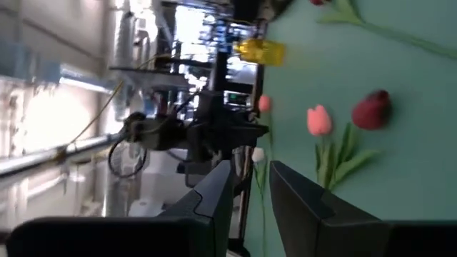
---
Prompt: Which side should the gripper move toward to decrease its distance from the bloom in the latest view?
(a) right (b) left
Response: (a)

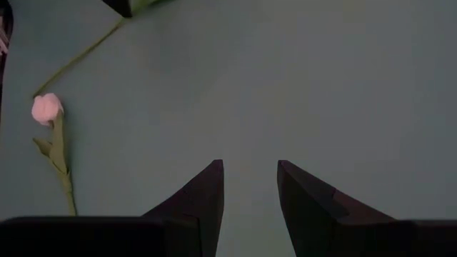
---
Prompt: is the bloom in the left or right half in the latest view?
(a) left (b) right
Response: (a)

